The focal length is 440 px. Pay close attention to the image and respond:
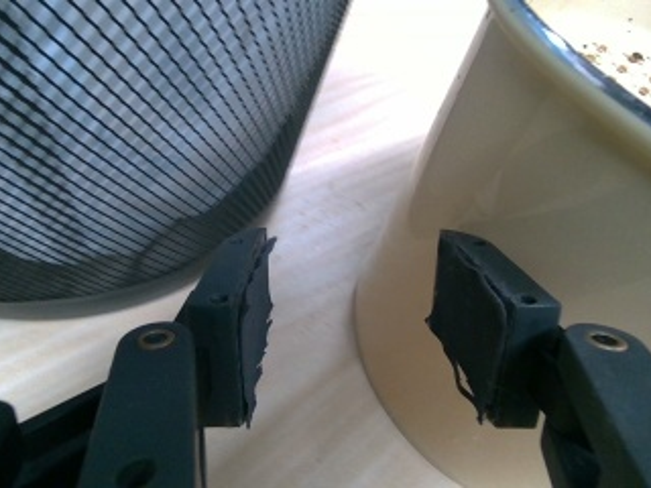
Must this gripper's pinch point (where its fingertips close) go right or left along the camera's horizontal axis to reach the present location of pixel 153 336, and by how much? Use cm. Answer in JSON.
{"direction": "left", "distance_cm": 3.6}

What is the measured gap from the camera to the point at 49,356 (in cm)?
14.6

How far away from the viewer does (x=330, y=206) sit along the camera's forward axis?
219mm

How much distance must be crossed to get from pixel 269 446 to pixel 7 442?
0.349 feet

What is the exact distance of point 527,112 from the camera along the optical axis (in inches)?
3.03

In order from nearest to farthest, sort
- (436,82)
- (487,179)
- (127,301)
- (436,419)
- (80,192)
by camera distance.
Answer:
(487,179), (80,192), (436,419), (127,301), (436,82)

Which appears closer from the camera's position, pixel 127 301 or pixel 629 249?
pixel 629 249

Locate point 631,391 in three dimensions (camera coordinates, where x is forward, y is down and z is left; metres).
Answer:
(0.059, 0.019, -0.040)

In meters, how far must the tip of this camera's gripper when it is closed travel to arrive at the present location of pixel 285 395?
0.07

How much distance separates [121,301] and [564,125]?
0.15m

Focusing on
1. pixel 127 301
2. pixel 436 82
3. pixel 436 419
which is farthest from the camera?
pixel 436 82

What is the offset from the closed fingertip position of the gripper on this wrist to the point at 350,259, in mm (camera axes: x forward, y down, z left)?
(90, -1, -4)

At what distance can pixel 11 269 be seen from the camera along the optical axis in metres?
0.13

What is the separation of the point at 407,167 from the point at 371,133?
0.101 feet

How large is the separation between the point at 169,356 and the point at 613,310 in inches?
3.03

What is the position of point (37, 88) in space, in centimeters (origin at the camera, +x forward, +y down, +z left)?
(9.4, -3.4, 6.3)

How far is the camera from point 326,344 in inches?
6.93

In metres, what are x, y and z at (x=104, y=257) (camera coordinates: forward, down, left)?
(0.142, 0.004, 0.072)

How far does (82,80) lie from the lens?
0.10 meters

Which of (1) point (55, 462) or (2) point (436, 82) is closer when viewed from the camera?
(1) point (55, 462)

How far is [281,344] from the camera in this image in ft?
0.56

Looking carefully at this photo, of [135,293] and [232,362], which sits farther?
[135,293]

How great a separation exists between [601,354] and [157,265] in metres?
0.14

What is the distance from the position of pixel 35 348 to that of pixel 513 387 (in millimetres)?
148

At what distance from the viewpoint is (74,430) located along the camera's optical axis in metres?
0.06

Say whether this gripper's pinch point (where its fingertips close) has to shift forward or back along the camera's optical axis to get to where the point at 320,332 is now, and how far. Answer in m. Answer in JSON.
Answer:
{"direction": "forward", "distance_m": 0.065}

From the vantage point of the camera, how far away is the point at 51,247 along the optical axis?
0.13m
